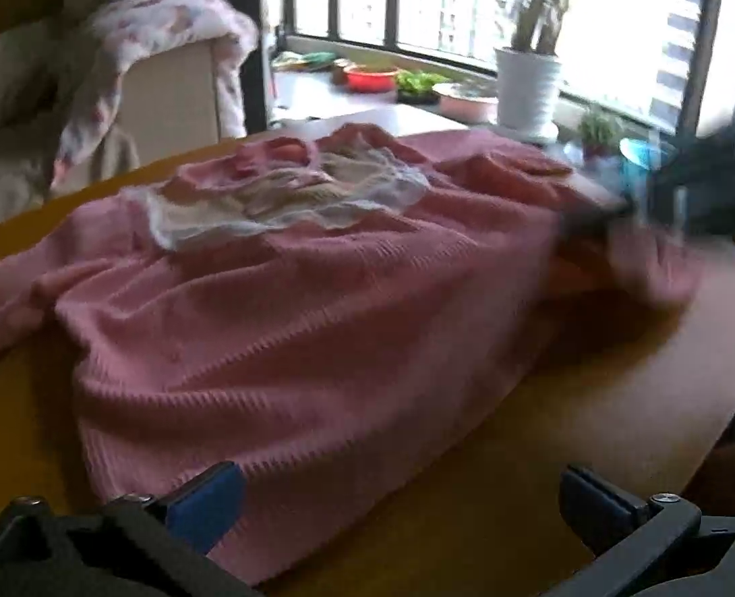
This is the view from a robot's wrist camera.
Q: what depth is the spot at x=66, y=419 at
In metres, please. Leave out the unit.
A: 0.219
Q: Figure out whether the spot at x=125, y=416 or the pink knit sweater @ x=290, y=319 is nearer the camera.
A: spot at x=125, y=416
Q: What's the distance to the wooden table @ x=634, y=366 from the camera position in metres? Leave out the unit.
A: 0.250
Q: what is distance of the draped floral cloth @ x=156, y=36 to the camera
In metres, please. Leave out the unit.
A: 0.818
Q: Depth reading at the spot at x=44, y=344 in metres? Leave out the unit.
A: 0.264
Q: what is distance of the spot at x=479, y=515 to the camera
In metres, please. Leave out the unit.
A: 0.180
